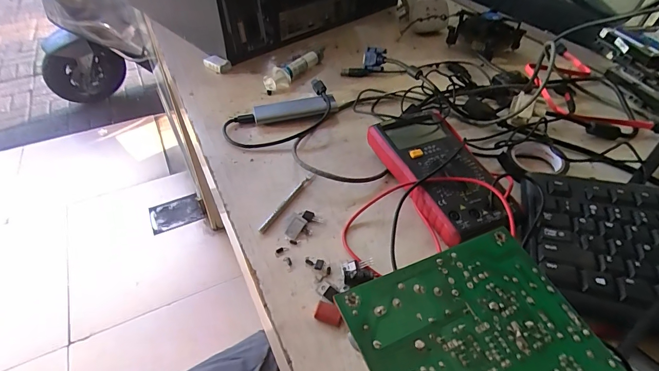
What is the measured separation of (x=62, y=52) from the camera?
1.416m

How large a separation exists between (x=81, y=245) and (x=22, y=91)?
85.6 cm

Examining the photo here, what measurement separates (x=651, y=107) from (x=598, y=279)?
13.36 inches

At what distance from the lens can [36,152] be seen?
140.1cm

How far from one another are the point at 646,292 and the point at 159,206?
1282 mm

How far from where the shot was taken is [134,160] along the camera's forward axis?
1.453 meters

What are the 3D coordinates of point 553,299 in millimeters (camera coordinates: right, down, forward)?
(110, 56, 183)

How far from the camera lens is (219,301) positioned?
1119 mm

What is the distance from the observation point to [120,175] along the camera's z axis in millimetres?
1410

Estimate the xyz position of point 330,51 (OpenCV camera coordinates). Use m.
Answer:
(0.002, -0.203, 0.564)

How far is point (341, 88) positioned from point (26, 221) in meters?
1.257

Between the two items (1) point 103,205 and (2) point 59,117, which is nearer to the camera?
(1) point 103,205

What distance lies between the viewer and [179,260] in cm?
118.3

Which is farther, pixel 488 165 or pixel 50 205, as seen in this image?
pixel 50 205

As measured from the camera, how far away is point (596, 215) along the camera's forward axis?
0.319 m

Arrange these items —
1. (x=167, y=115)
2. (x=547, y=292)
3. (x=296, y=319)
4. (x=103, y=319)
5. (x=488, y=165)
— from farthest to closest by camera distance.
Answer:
(x=167, y=115)
(x=103, y=319)
(x=488, y=165)
(x=296, y=319)
(x=547, y=292)

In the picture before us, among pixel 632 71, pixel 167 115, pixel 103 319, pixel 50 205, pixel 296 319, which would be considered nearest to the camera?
pixel 296 319

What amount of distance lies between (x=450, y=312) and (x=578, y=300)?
6.38 inches

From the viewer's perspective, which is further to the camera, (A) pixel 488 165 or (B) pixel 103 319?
(B) pixel 103 319

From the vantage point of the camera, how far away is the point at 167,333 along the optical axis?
3.475 feet

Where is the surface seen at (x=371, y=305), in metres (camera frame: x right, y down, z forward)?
(0.019, 0.053, 0.165)

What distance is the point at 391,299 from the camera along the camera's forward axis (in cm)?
16.8

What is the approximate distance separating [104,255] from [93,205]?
21.3 centimetres
